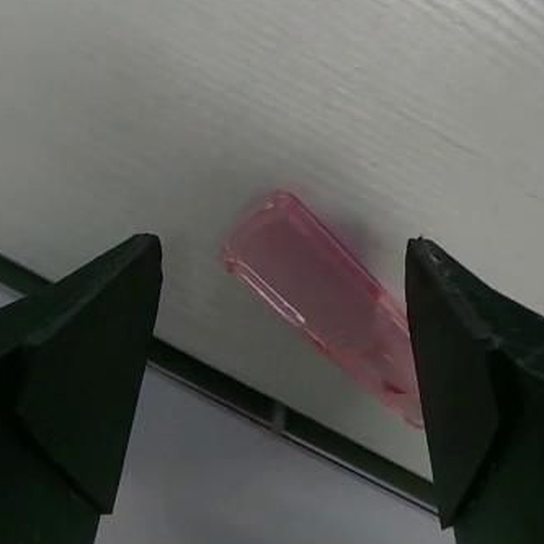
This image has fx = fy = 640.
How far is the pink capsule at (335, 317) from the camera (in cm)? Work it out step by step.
Physical span: about 2.5 cm
Edges: (313, 343), (371, 276)
Span in the image = sqrt((371 - 313)^2 + (343 - 276)^2) = 89 px
Depth = focal length * physical span / span in the image = 640 * 2.5 / 89 = 18.0 cm
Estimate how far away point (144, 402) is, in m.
0.19
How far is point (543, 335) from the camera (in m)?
0.09
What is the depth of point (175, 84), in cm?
17.1
